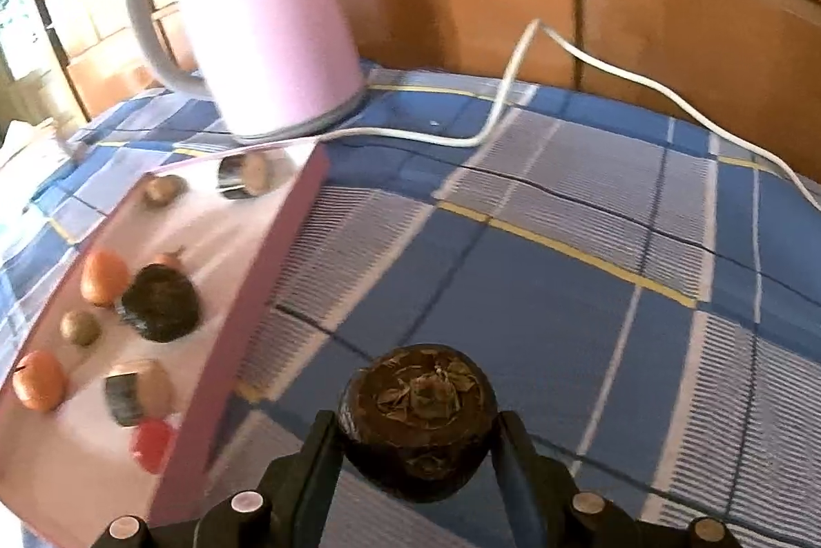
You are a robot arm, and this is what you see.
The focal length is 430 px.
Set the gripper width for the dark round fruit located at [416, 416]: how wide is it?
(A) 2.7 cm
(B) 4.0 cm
B
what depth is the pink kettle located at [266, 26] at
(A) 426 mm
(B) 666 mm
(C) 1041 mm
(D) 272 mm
D
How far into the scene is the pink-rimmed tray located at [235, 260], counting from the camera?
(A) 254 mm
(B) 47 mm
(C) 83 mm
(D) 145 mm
A
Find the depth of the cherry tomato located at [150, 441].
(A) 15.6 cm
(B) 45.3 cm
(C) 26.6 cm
A
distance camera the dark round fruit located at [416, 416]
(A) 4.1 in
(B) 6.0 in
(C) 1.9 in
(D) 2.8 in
A
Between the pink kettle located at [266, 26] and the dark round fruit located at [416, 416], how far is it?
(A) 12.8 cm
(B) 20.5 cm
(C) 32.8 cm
C
